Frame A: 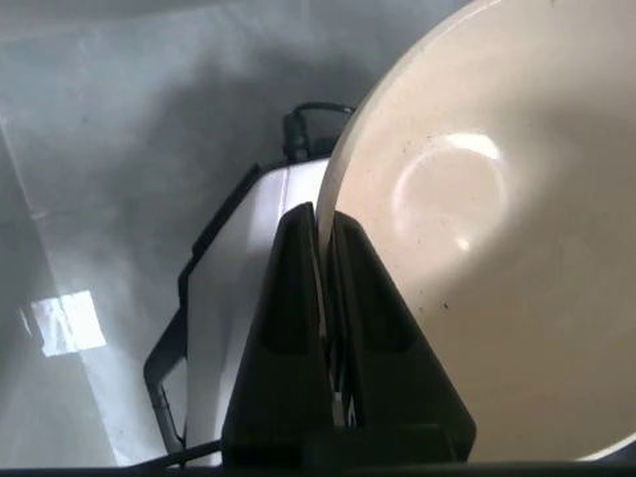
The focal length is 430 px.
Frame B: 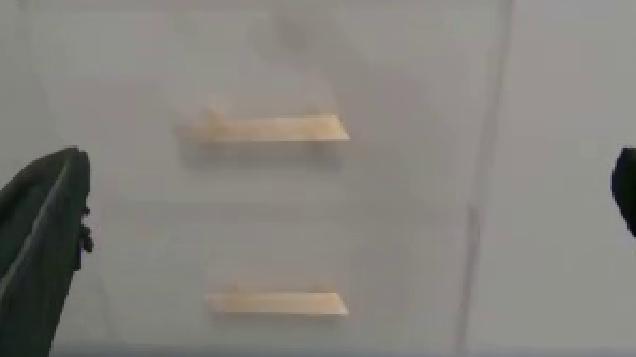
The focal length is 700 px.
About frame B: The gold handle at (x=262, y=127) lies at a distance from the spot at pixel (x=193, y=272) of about 21.4 centimeters.
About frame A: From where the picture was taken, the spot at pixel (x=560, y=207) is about 17.0 centimeters away.
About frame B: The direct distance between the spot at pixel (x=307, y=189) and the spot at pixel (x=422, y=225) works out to 12.5 centimeters.
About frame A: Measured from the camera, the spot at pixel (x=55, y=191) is 61.4 centimeters away.
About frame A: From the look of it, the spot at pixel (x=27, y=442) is 54.1 centimeters from the camera.
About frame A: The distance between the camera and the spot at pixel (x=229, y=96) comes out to 62.4 centimeters.
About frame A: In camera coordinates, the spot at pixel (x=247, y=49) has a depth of 61.1 centimeters.
